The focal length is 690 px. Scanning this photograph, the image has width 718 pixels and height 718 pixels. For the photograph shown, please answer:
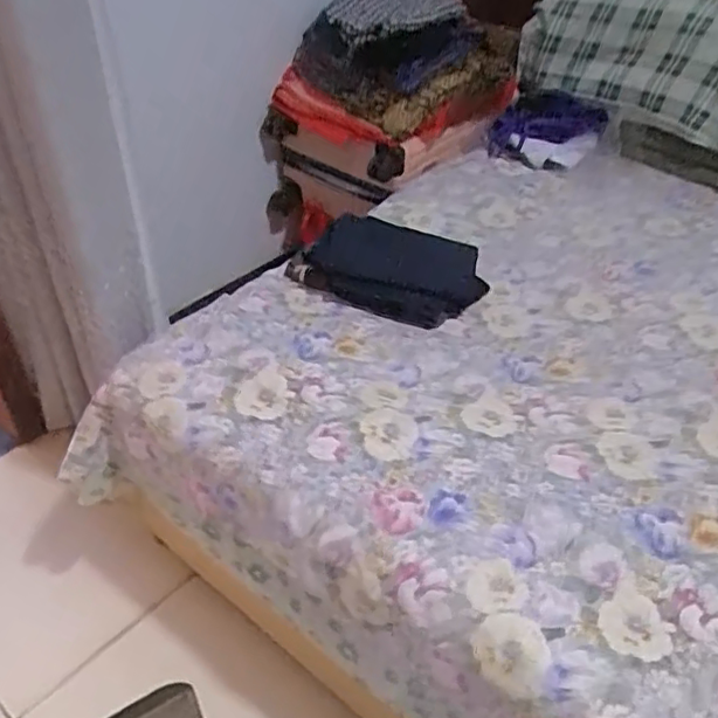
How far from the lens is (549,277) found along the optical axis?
1.449m

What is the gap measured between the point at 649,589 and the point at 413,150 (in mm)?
1050

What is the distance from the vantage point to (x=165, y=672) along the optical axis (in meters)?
1.331

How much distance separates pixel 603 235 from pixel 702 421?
636 millimetres

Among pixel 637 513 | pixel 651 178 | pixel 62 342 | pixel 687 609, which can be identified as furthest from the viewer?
pixel 651 178

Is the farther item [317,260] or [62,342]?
[62,342]

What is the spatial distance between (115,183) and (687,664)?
105.3cm

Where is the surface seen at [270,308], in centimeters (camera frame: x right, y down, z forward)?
(-16.4, -9.5, 128.4)

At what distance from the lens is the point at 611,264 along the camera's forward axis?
1.479 metres

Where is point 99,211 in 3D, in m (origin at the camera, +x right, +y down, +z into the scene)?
(-0.428, -0.244, 1.139)

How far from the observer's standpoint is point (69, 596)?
1433 mm

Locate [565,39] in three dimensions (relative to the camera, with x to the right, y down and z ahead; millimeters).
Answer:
(530, -821, 1769)

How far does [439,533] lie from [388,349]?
1.240 feet

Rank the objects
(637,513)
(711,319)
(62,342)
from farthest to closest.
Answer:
(62,342) → (711,319) → (637,513)

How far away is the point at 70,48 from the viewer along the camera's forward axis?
97.9cm

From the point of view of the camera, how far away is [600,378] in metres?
1.205

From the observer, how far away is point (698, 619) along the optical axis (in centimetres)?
86.5

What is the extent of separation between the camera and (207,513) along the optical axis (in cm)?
111.5

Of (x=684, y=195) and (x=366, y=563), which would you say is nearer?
(x=366, y=563)

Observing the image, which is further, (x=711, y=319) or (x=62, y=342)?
(x=62, y=342)

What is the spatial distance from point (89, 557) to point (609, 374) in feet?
3.689

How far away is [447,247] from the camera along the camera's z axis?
1.320 m

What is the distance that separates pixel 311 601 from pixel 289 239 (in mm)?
1109
